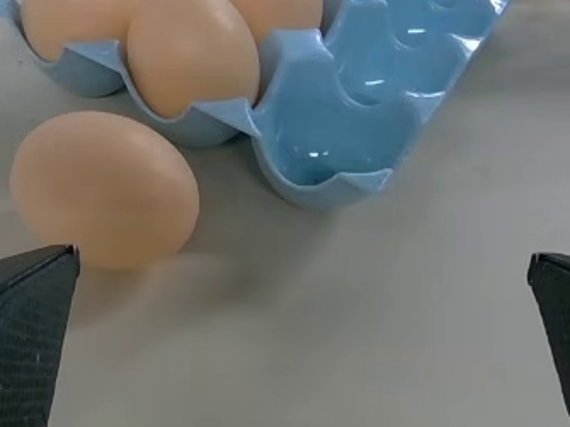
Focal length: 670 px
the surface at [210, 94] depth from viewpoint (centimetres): 19.9
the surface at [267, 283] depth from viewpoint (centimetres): 18.8
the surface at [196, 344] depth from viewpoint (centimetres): 16.7
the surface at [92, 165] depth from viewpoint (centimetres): 16.0
